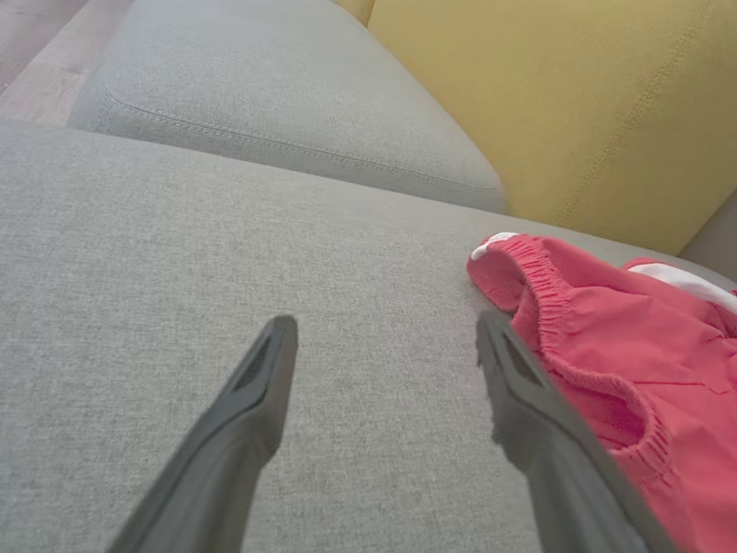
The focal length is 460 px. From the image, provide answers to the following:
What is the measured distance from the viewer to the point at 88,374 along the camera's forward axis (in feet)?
0.555

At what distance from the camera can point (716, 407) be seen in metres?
0.237

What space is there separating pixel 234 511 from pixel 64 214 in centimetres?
22.6

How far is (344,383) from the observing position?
0.668ft

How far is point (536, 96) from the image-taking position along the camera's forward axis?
0.691 m

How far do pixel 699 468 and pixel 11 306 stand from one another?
12.33 inches

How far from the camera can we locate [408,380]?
0.217m

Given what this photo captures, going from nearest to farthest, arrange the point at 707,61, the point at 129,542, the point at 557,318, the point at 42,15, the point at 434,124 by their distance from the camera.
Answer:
the point at 129,542 → the point at 557,318 → the point at 707,61 → the point at 434,124 → the point at 42,15

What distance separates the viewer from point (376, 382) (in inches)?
8.23

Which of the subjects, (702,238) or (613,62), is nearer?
(613,62)

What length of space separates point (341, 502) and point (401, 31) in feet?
4.070

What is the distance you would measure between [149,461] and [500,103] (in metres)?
0.765

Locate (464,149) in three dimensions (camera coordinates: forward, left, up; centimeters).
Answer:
(67.6, -14.2, 18.8)

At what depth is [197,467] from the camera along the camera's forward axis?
6.7cm

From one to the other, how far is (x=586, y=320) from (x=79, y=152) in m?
0.325

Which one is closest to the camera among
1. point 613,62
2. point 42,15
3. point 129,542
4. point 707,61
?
point 129,542

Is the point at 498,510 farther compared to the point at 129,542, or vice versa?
the point at 498,510

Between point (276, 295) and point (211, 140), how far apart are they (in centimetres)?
31.8

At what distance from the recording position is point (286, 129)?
1.714ft

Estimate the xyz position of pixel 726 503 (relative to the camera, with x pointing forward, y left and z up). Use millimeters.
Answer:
(195, -164, -104)

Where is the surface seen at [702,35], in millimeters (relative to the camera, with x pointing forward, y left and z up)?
(514, -391, 283)

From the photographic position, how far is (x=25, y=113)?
98.7cm

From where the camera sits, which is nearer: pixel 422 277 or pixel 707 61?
pixel 422 277
